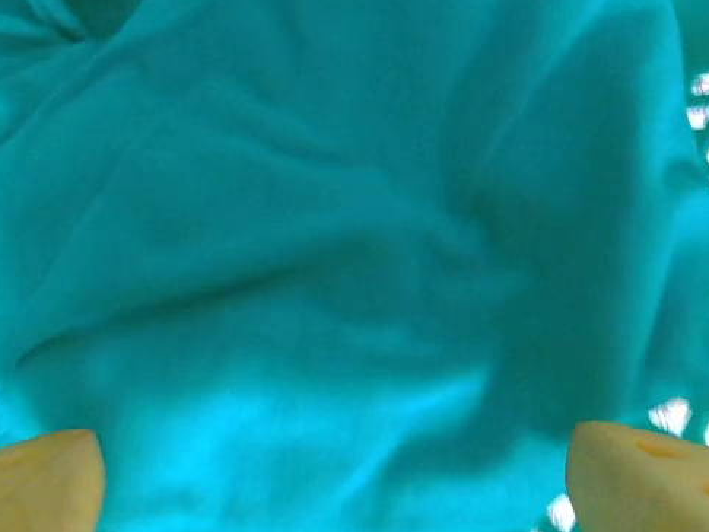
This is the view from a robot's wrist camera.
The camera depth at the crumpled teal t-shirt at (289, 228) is 14.2 cm.
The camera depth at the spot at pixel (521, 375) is 14.7 cm.
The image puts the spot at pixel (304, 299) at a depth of 14.3 cm.
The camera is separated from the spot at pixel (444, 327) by 14.9 cm.
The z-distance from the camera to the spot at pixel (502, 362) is 14.9 cm.
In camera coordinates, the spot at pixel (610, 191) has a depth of 15.1 cm.
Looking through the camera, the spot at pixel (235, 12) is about 15.0 cm away.
